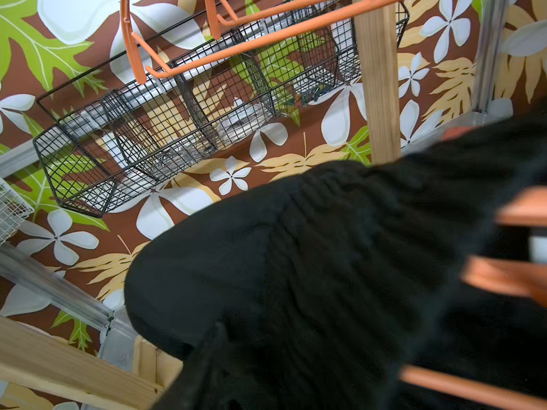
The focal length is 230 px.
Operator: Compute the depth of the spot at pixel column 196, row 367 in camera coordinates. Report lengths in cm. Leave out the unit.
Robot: 6.9
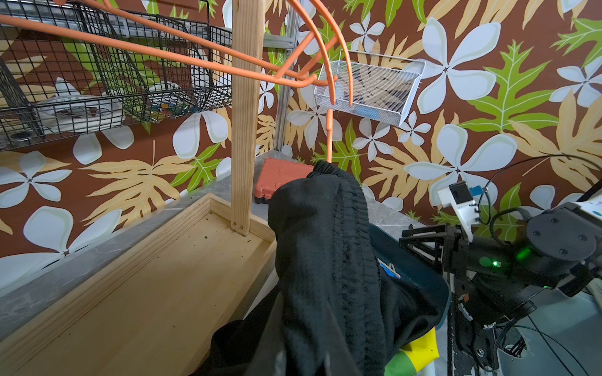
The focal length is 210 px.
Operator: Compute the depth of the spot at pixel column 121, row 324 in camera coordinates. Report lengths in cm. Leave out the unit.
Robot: 35.1
